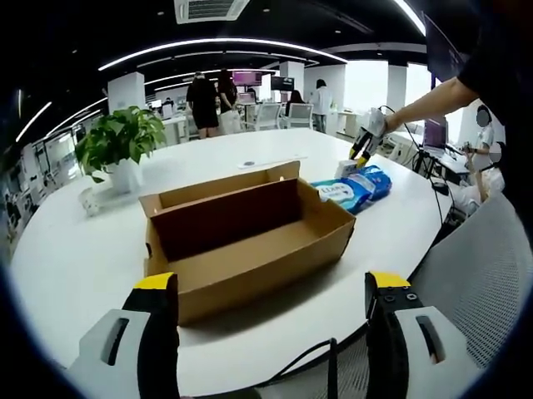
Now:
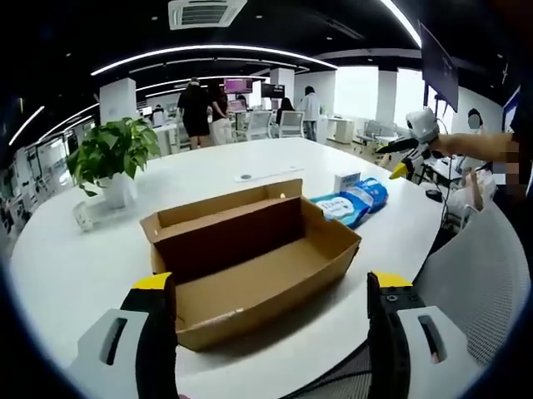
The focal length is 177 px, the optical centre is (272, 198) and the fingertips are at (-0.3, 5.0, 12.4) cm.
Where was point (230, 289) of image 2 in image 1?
[223, 265]
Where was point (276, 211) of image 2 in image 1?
[271, 191]
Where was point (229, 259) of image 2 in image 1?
[225, 237]
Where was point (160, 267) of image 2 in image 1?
[154, 240]
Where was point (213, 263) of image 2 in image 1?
[209, 240]
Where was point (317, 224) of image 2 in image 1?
[314, 206]
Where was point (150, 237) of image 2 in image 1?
[148, 213]
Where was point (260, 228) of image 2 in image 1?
[255, 207]
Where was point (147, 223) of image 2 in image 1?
[147, 201]
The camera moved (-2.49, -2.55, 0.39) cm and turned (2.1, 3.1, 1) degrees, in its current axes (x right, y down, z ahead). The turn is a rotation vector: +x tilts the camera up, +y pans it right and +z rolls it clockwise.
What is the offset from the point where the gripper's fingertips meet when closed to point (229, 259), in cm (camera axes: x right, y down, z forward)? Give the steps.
Same point in image 1: (225, 237)
Lens distortion: small
Corrected for the turn = (225, 237) rotated by (-2.1, -3.1, -1) degrees = (215, 245)
Parallax in x = 215 − 229 = -14 px
Pixels from centre = 215 − 272 = -57 px
Depth = (focal length × move right − pixels from centre × move ahead) ÷ parallax = (177 × (-2.49) − (-57) × 0.39) ÷ (-14) = (-440.73 − (-22.23)) ÷ (-14) = -418.5 ÷ (-14) = 29.9 cm
Right of the camera ≈ -7.9 cm
Down from the camera ≈ 11.1 cm
Offset = (right, down, depth) − fingertips = (-7.9, 11.1, 29.9) − (-0.3, 5.0, 12.4) = (-7.6, 6.1, 17.5) cm
Between the fingers? no
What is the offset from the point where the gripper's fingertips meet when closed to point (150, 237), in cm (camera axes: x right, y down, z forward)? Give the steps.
Same point in image 1: (148, 213)
Lens distortion: large, but it mostly cancels out here
Corrected for the turn = (148, 213) rotated by (-2.1, -3.1, -1) degrees = (133, 223)
Parallax in x = 133 − 150 = -17 px
Pixels from centre = 133 − 272 = -139 px
Depth = (focal length × move right − pixels from centre × move ahead) ÷ parallax = (177 × (-2.49) − (-139) × 0.39) ÷ (-17) = (-440.73 − (-54.21)) ÷ (-17) = -386.52 ÷ (-17) = 22.7 cm
Right of the camera ≈ -19.6 cm
Down from the camera ≈ 6.2 cm
Offset = (right, down, depth) − fingertips = (-19.6, 6.2, 22.7) − (-0.3, 5.0, 12.4) = (-19.3, 1.2, 10.3) cm
Between the fingers? no
